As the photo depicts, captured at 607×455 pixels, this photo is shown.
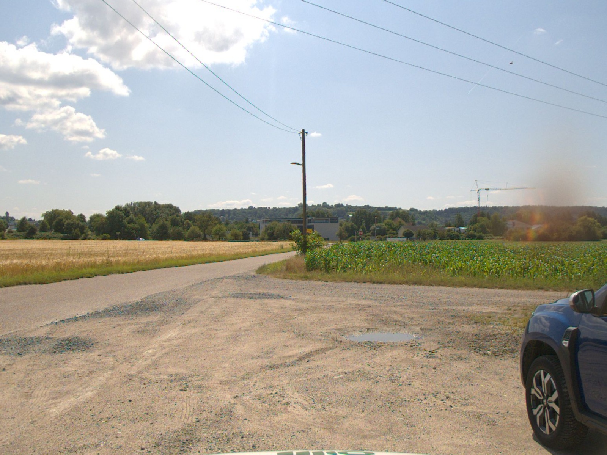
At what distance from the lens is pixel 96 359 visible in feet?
25.4

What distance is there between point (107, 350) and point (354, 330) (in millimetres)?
4247

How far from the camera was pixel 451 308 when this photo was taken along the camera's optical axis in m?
13.3

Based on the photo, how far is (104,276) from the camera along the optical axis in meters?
22.7

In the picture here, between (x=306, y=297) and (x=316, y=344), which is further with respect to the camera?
(x=306, y=297)

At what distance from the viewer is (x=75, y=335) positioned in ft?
30.6

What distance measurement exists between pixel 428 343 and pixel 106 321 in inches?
221

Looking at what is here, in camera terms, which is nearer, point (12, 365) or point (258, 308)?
point (12, 365)

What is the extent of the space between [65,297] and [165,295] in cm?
239

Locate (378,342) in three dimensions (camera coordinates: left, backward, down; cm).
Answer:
(-112, -925, 165)

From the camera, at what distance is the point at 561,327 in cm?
469

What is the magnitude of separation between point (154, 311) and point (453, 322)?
19.4ft

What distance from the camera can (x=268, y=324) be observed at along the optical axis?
10.9m

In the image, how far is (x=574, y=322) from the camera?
4.60m

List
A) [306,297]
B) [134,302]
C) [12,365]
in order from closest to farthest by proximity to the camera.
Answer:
[12,365]
[134,302]
[306,297]

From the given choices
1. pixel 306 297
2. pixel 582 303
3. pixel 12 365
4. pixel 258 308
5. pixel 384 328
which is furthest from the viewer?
pixel 306 297

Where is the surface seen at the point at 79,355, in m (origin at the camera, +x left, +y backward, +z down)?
(2.94, -7.99, 1.60)

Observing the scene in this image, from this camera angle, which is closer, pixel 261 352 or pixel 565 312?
pixel 565 312

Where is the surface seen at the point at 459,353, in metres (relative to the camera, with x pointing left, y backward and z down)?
(-2.11, -8.30, 1.62)

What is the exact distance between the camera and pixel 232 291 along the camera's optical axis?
56.0 feet

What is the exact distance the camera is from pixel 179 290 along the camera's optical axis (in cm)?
1741

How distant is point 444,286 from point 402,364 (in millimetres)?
10916

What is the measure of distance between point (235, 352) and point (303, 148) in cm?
3323
